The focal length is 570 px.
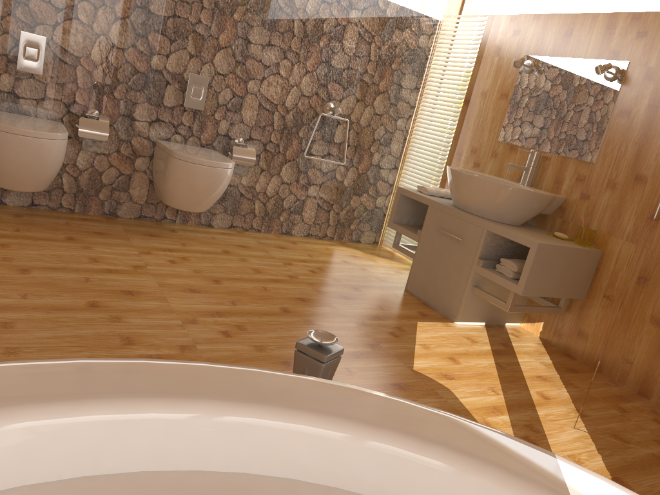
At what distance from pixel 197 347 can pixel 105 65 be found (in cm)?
190

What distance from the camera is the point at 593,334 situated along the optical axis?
2.92 meters

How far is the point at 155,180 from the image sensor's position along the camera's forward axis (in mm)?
3421

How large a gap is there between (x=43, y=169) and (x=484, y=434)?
2.79 metres

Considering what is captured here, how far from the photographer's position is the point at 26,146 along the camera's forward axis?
265cm

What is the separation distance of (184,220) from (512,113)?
215cm

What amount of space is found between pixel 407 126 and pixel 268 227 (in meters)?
1.29

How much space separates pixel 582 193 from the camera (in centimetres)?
304

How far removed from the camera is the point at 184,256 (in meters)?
3.04

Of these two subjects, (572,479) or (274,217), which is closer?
(572,479)

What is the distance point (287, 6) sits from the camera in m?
3.53

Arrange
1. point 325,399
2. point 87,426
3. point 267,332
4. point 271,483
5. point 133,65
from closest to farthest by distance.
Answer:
1. point 87,426
2. point 271,483
3. point 325,399
4. point 267,332
5. point 133,65

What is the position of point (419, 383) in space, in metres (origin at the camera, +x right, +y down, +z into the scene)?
(0.35, 0.53, 2.22)

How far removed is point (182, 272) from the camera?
2804 mm

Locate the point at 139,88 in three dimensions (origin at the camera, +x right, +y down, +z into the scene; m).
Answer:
(-1.09, -0.91, 3.27)

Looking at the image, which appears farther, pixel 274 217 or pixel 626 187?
pixel 274 217

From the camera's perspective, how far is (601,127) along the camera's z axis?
297 centimetres

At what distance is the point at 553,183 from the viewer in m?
3.20

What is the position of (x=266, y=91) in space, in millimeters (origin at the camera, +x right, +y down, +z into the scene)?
(-404, -991, 3641)

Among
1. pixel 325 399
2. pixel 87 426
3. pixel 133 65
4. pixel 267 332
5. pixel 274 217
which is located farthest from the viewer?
pixel 274 217

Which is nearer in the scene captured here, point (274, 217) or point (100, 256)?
point (100, 256)

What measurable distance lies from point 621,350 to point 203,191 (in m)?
2.19

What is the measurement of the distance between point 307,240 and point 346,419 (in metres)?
3.64
